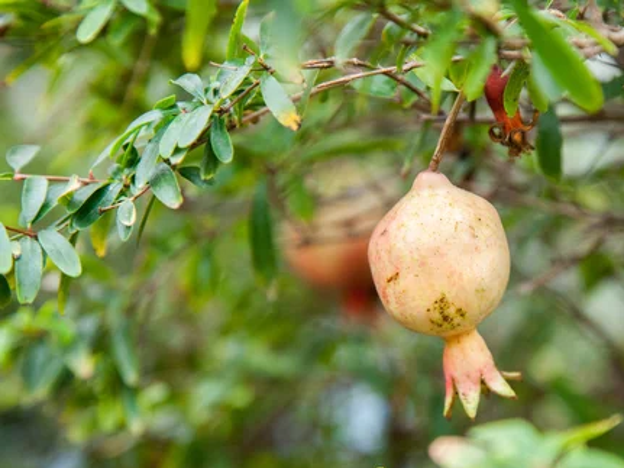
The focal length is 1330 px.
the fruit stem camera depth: 50.5 cm
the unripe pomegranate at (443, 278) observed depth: 48.3 cm
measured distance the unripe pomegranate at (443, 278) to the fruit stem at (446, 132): 6.0 cm
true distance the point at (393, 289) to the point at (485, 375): 5.3 cm
